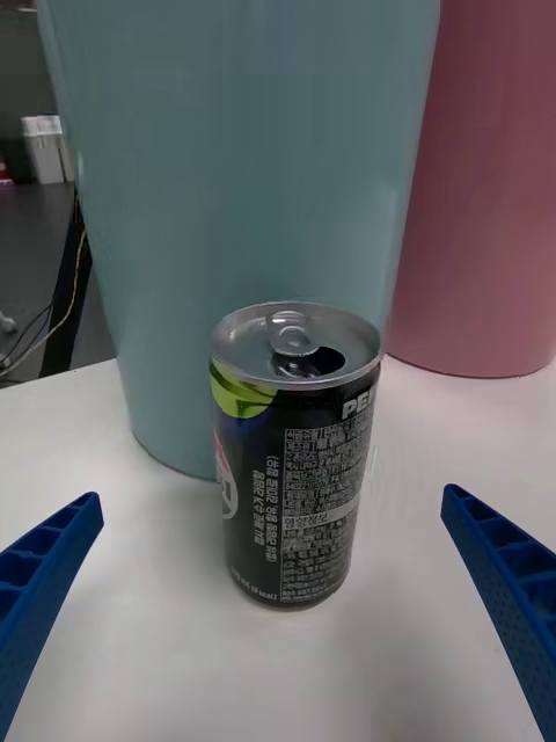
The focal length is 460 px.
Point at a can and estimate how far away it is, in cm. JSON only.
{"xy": [294, 453], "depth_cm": 12.8}
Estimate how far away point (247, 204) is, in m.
0.151
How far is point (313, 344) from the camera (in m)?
0.136
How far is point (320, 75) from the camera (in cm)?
13.5
